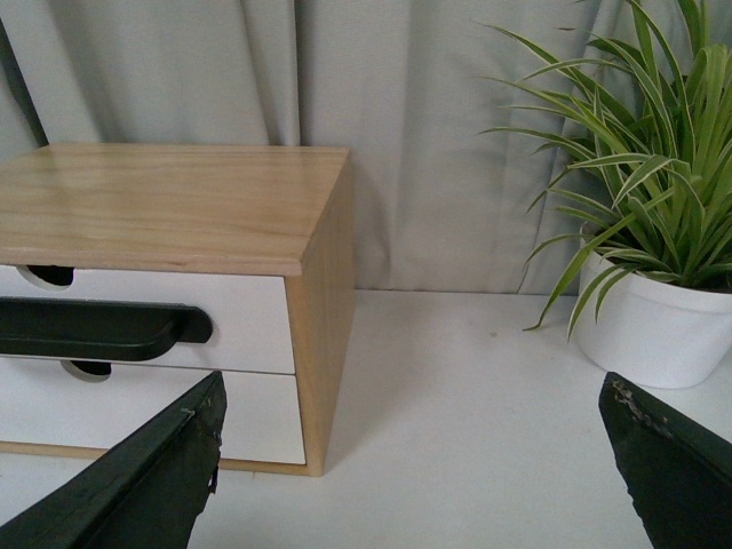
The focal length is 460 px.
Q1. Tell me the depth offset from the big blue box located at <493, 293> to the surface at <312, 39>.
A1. Big blue box not visible.

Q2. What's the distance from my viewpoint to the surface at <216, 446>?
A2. 0.097 meters.

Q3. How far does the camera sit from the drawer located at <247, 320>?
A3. 0.297 meters.

